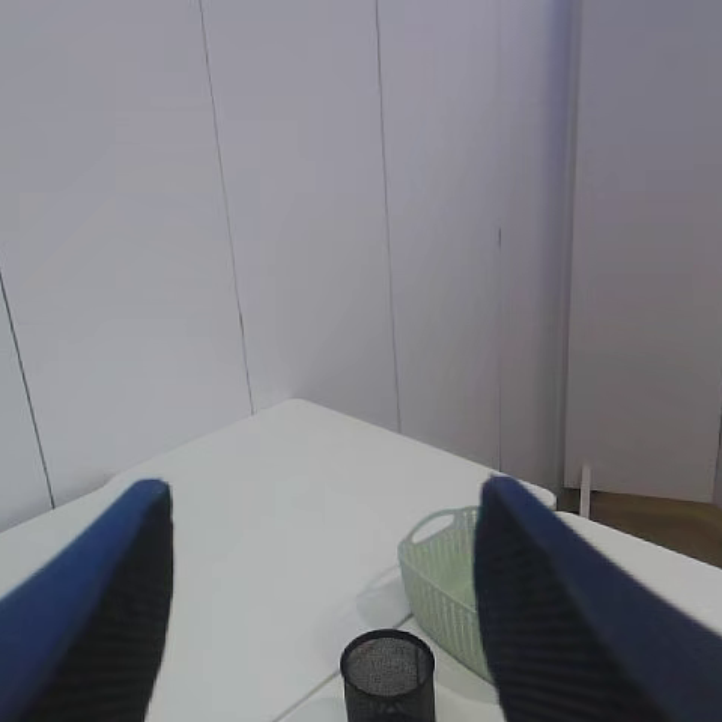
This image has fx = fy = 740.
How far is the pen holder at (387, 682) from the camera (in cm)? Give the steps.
Physical size ~ 8.2 cm
Edge pixels: (342, 675), (433, 675)
Apparent size = 433 - 342 = 91 px
Distance = focal length * physical size / apparent size = 740 * 8.2 / 91 = 66.7 cm
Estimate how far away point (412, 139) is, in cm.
154.8
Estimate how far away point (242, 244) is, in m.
1.325
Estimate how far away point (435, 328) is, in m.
1.732
